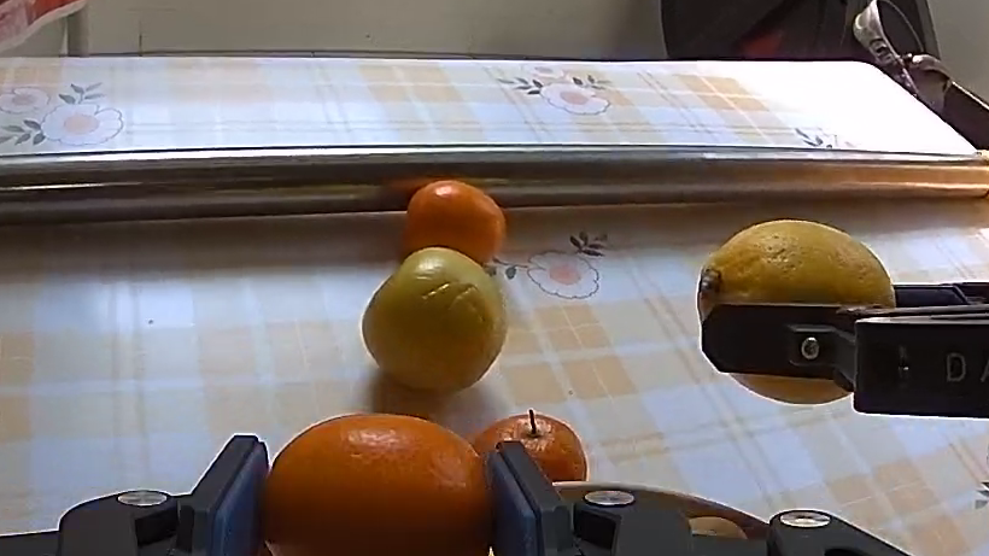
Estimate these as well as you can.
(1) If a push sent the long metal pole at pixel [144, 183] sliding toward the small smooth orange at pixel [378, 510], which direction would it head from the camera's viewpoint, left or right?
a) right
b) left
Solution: a
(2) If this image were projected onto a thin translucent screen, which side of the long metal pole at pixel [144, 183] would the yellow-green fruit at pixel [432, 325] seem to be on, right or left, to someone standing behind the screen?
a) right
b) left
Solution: b
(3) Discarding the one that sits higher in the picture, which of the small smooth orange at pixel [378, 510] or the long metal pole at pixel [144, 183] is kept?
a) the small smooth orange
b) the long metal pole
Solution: a
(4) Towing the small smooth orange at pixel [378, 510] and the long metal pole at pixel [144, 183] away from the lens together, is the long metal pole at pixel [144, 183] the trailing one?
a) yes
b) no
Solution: b
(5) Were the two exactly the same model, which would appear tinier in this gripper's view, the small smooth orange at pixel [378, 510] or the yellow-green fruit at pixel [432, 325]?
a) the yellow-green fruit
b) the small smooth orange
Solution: a
